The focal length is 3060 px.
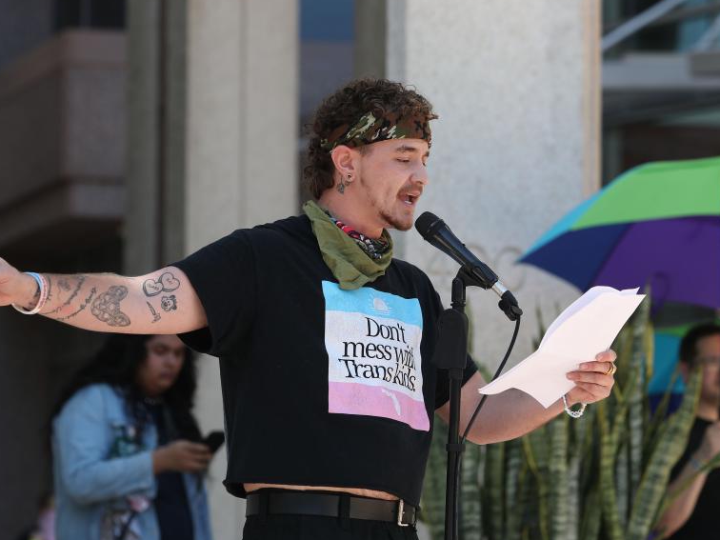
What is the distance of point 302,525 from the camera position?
20.7 ft

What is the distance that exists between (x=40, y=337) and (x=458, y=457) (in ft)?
75.1

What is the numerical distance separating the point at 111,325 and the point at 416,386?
38.6 inches

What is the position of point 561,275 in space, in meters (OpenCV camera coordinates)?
(0.75, 0.02, 11.41)

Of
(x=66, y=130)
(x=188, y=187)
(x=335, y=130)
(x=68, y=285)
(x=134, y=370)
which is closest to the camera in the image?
(x=68, y=285)

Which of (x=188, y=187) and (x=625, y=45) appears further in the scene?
(x=625, y=45)

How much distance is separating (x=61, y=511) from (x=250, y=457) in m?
4.26

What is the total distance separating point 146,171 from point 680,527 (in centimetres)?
549

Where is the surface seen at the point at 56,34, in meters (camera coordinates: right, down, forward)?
(-2.69, -2.09, 27.11)

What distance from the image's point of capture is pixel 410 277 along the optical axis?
23.3ft

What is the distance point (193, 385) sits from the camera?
11206 mm

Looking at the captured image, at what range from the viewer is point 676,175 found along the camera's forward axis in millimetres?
10979

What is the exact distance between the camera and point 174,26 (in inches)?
611

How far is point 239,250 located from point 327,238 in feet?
0.98

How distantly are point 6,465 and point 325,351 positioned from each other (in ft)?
72.5

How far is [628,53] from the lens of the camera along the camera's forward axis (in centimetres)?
2538

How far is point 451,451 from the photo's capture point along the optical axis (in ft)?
21.5

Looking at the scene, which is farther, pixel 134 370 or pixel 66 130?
pixel 66 130

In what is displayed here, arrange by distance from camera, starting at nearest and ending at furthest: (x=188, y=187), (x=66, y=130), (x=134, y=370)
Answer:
1. (x=134, y=370)
2. (x=188, y=187)
3. (x=66, y=130)

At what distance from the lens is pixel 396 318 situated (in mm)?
6773

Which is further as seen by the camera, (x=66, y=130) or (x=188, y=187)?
(x=66, y=130)

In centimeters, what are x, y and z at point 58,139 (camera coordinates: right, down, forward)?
(-253, -110, 2571)

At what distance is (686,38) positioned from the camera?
87.8 ft
